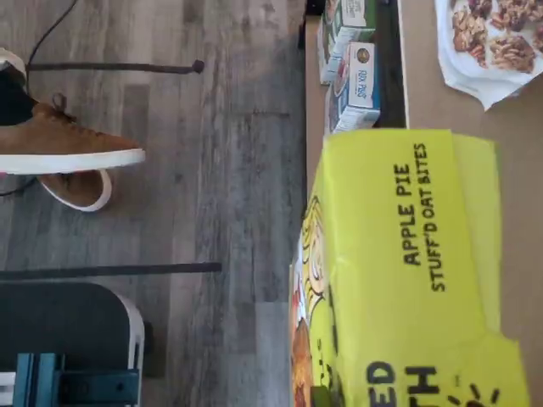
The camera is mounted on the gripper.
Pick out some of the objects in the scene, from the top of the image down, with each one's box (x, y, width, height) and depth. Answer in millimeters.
green and white box: [317, 0, 60, 84]; 896 mm
nut cluster: [452, 8, 36, 60]; 331 mm
nut cluster: [490, 35, 45, 38]; 315 mm
green and white box: [325, 42, 55, 93]; 863 mm
brown shoe: [0, 103, 145, 72]; 899 mm
brown shoe: [37, 170, 75, 42]; 1025 mm

